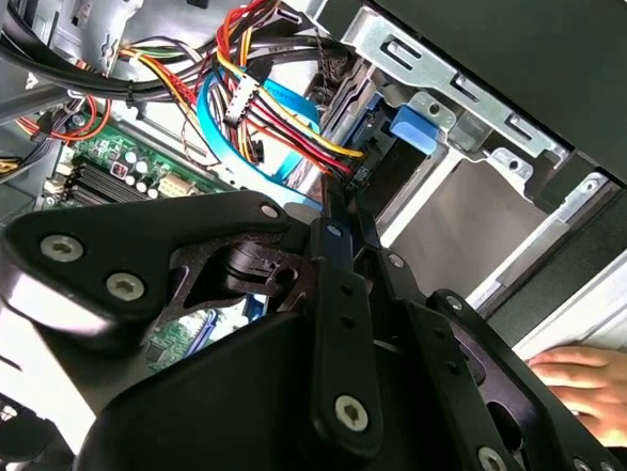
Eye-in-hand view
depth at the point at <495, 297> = 17 cm
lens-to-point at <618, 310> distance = 37 cm
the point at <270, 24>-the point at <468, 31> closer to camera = the point at <468, 31>
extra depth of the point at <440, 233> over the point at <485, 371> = 17 cm
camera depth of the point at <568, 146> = 14 cm
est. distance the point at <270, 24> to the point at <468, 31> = 13 cm
